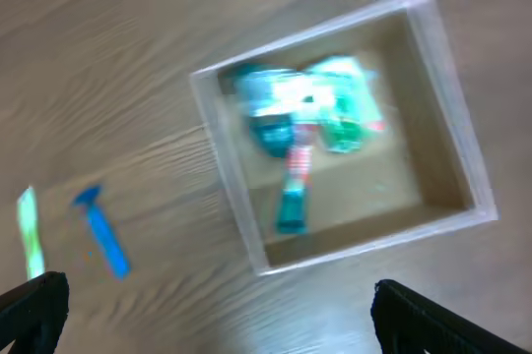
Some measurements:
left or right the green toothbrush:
left
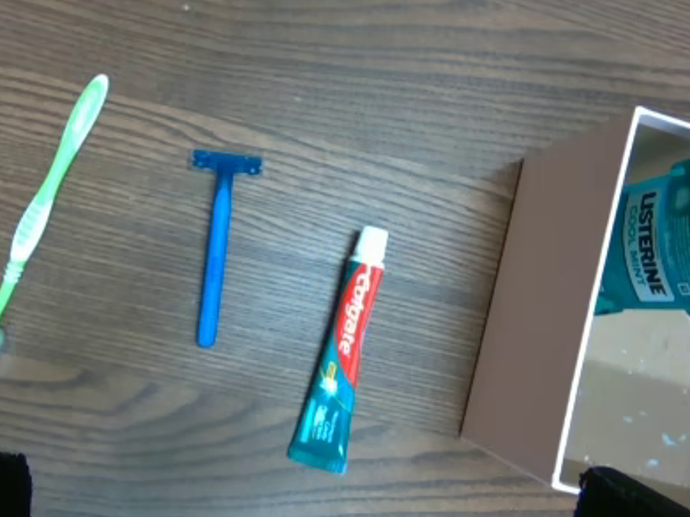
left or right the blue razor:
left
